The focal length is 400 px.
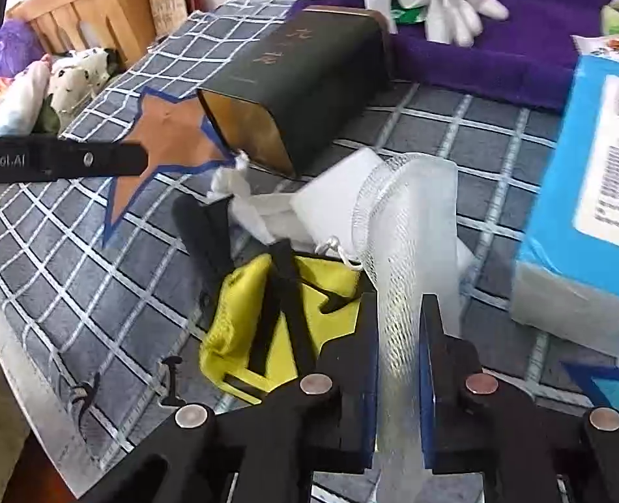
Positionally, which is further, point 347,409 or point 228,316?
point 228,316

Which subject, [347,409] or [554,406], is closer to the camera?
[347,409]

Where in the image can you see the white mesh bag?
[404,230]

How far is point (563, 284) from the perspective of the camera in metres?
0.121

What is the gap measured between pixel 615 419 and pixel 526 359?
10.8 cm

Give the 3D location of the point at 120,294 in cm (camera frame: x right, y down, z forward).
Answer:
(-12.6, 3.0, 24.5)

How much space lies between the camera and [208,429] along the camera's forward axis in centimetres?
7.1

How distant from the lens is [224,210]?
23.6 centimetres

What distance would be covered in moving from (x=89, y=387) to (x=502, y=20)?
438mm

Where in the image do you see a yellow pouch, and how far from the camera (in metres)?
[254, 313], 0.177 metres

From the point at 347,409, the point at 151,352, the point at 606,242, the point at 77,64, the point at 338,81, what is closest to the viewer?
the point at 347,409

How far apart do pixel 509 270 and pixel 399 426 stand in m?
0.119

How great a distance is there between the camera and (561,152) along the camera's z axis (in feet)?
0.472

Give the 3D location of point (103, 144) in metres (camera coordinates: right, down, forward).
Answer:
(-0.107, -0.049, 0.181)

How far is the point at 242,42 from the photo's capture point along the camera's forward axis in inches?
15.58

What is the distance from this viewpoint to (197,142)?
0.308 meters

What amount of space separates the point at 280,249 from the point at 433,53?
0.590 feet

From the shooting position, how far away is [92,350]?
0.751 feet

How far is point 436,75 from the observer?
259mm
